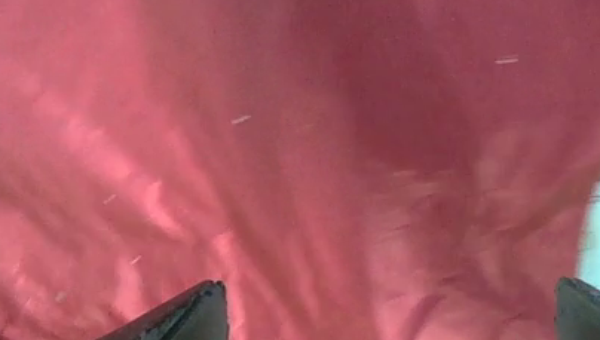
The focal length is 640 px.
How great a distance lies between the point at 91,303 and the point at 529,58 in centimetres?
19.4

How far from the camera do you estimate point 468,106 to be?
0.185 meters

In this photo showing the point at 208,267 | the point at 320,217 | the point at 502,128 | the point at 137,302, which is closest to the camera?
the point at 502,128

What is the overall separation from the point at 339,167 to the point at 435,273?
47mm

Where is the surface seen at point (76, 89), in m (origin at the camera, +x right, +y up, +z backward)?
(-0.069, 0.025, -0.217)

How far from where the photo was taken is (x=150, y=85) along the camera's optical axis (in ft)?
0.695

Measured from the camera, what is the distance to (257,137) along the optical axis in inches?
8.25

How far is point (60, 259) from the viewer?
268mm

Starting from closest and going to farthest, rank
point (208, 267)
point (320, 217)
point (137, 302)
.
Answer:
point (320, 217)
point (208, 267)
point (137, 302)

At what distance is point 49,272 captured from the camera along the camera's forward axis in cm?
27.3

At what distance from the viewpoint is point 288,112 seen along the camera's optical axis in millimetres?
204

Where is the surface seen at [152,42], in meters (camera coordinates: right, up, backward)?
(-0.044, 0.039, -0.208)

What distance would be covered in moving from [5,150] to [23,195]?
2.2cm

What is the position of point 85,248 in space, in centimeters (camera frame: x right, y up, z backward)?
(-8.1, -3.1, -25.8)

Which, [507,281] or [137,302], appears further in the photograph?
[137,302]

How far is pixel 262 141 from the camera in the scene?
21.0 centimetres

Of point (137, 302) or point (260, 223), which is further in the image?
point (137, 302)

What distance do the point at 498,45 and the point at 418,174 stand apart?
0.150 feet

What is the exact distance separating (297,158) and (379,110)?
3.1cm

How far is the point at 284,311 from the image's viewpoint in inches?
9.15

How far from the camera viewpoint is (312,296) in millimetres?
225

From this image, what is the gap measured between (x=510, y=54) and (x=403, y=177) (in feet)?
0.162

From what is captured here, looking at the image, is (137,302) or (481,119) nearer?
(481,119)
